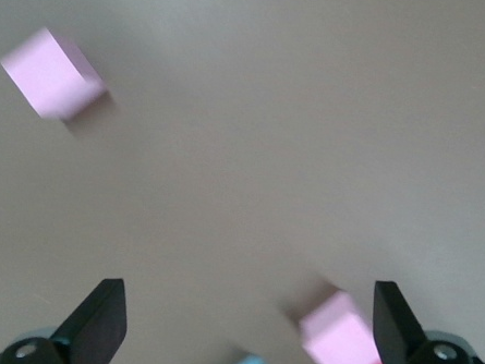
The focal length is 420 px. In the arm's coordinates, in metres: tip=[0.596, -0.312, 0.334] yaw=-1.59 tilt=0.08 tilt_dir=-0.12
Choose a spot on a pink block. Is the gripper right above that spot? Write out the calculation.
Pink block: pixel (48, 67)
Spot straight below the gripper: (265, 196)
Error right in the image ≈ -0.224 m
Error up in the image ≈ 0.147 m
Image right, in the arm's axes = (cos(yaw), sin(yaw)) = (cos(-1.59), sin(-1.59)) = (-0.019, -1.000)
Image up, in the arm's axes = (-sin(yaw), cos(yaw)) = (1.000, -0.019)
Move = error right × image right + error up × image up = -0.224 × (-0.019, -1.000) + 0.147 × (1.000, -0.019) = (0.151, 0.221) m
Goal = tip + move = (0.596, -0.312) + (0.151, 0.221) = (0.747, -0.091) m
Distance to move = √(0.151² + 0.221²) = 0.268 m
Lined up (within 0.02 m)? 0.268 ≥ 0.02, so no
